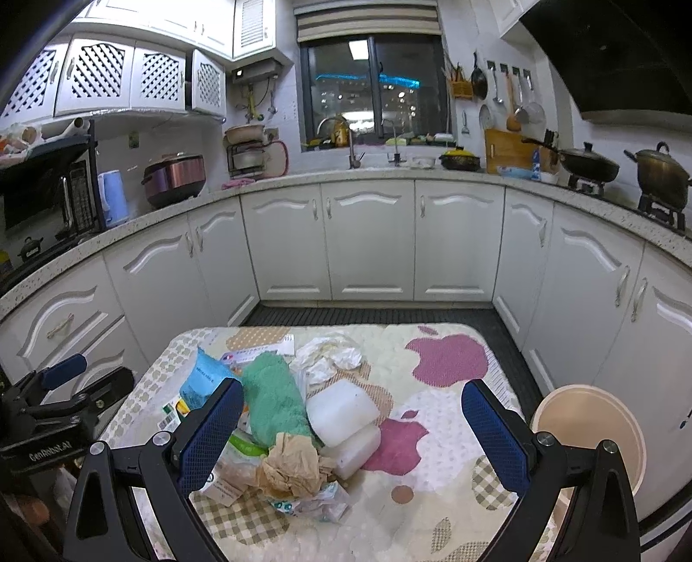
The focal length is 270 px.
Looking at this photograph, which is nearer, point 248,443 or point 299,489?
point 299,489

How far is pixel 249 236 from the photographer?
140.8 cm

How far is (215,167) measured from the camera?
1528 millimetres

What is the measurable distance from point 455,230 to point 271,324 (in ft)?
3.615

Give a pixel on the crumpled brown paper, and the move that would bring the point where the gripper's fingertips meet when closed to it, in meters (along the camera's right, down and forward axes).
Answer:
(294, 467), offset (-0.042, 0.085, 0.045)

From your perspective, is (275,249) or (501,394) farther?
(275,249)

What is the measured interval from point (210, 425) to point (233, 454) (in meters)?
0.187

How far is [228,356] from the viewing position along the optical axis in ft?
1.278

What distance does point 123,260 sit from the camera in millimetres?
608

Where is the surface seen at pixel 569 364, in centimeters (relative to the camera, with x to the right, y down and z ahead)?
(71.0, 18.3, 62.4)

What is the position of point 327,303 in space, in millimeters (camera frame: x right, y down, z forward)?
(-122, -20, 1561)

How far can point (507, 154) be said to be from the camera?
3.735 feet

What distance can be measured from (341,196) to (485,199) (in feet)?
2.375

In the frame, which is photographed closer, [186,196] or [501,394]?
[501,394]

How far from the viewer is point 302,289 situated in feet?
5.045

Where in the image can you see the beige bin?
[592,427]

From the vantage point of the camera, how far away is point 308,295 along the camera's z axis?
154.3 cm

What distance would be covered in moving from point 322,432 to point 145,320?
2.747 ft

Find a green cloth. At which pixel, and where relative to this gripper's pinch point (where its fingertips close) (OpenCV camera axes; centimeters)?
(272,398), offset (-7.7, 5.5, 12.2)

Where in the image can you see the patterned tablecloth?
(454, 359)

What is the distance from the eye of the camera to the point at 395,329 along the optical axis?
0.450 meters
